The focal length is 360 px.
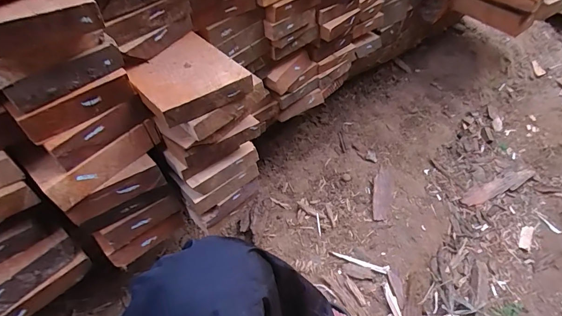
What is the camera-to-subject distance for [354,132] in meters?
1.08

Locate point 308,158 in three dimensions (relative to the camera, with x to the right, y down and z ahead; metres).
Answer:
(0.080, 0.000, 0.999)

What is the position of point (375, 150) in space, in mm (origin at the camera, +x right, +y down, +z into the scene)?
(287, -22, 1056)

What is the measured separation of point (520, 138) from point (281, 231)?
0.90m

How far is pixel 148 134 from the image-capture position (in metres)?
0.52

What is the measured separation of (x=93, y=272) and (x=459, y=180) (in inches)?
38.08

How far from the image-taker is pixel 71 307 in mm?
724

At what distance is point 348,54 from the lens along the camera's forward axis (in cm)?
84.7

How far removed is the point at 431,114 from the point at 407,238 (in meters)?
0.50

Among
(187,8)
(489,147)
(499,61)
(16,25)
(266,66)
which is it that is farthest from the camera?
(499,61)

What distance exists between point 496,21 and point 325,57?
2.233 ft

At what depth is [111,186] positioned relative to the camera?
0.49m

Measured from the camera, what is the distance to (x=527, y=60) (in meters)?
1.34

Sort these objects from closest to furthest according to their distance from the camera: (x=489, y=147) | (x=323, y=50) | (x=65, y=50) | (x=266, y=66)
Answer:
1. (x=65, y=50)
2. (x=266, y=66)
3. (x=323, y=50)
4. (x=489, y=147)

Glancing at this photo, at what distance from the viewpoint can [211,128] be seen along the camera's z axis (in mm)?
481

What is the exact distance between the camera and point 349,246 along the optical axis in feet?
2.80

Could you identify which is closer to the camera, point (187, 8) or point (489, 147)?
point (187, 8)

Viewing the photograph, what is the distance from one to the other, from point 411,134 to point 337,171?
318 mm

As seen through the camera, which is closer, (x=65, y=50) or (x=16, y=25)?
(x=16, y=25)

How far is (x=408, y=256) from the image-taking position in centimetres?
82.7

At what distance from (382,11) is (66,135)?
2.444ft

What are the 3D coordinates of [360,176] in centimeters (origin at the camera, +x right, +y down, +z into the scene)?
(22.6, 5.1, 98.2)

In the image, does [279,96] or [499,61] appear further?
[499,61]
